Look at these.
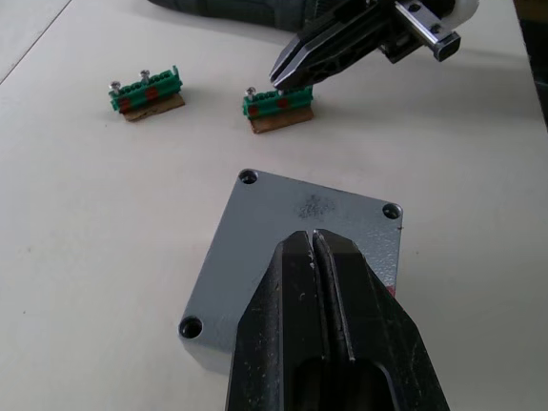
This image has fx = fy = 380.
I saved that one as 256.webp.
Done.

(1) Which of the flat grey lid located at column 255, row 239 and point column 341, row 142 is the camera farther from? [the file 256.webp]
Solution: Farther: point column 341, row 142
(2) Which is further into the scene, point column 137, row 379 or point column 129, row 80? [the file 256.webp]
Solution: Point column 129, row 80 is more distant.
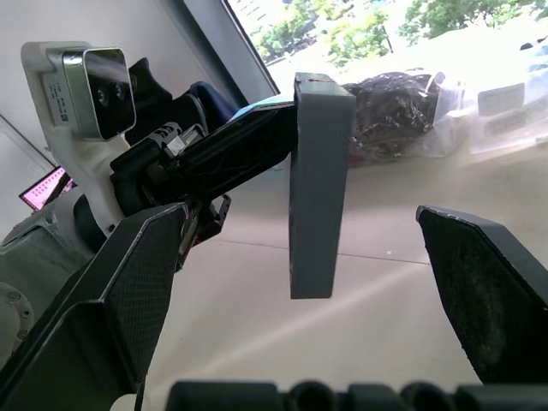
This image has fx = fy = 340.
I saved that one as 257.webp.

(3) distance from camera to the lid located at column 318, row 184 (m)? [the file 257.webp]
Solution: It's about 0.132 m away.
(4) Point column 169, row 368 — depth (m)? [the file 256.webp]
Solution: Somewhere near 0.170 m.
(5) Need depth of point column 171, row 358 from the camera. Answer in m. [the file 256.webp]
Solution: 0.172 m, roughly.
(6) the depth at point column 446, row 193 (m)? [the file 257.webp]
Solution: Point column 446, row 193 sits about 0.365 m away.
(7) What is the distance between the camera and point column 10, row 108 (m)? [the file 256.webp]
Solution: 0.256 m, roughly.
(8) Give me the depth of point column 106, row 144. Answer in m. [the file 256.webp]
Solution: I'd say 0.241 m.
